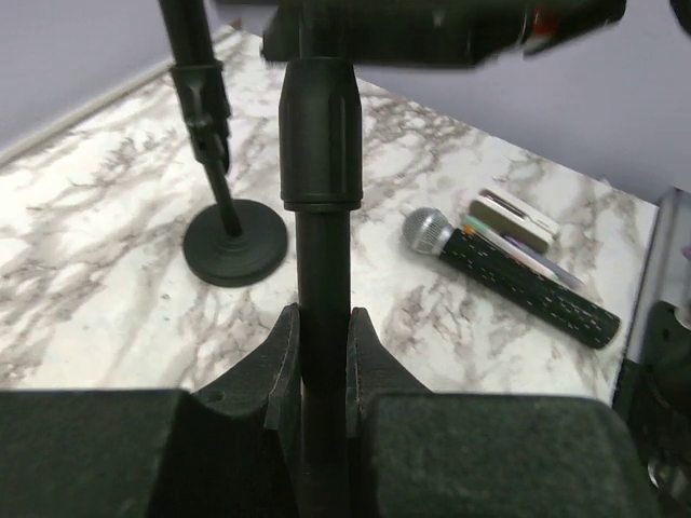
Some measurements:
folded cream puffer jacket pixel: Not visible.
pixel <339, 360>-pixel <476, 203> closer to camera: Pixel <339, 360>.
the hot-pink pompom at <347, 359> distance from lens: No hot-pink pompom in this image.
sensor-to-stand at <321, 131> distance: 4.5 inches.
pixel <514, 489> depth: 1.2 inches.
